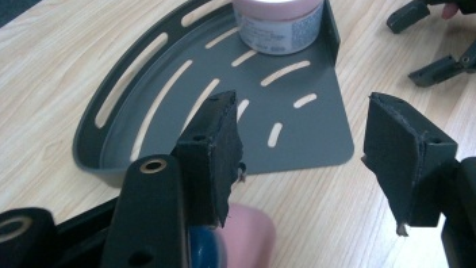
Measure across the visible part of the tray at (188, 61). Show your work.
Actual size ~ 21.9 cm
Edges: (96, 91), (335, 70)
Apparent size = sqrt((335 - 96)**2 + (91 - 70)**2) = 240 px
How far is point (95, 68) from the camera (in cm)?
31.4
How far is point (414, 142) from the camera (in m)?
0.077
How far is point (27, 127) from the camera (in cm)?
28.0
